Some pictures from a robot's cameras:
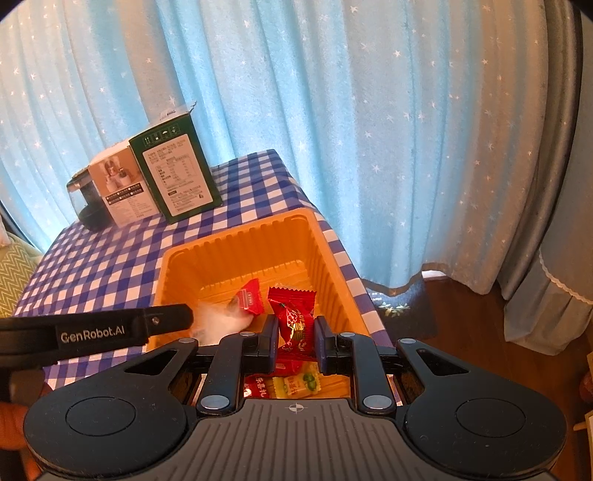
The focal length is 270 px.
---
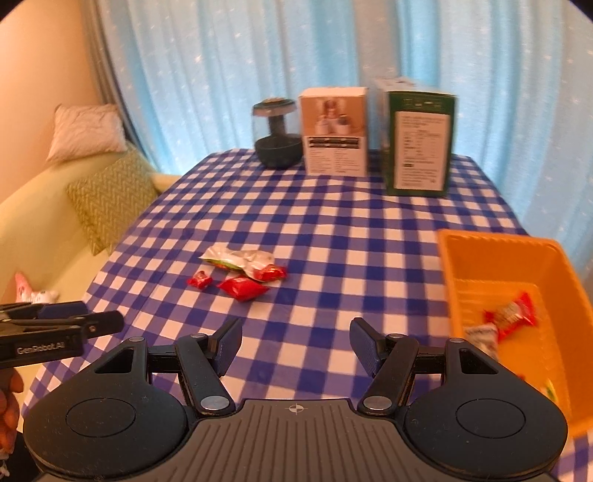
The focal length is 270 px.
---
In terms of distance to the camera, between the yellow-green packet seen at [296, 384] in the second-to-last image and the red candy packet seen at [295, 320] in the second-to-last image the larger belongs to the yellow-green packet.
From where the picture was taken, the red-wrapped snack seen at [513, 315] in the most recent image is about twenty-four centimetres away.
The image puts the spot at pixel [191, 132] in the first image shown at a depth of forty-four centimetres.
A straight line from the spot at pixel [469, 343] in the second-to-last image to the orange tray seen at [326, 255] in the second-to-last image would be one hundred one centimetres long.
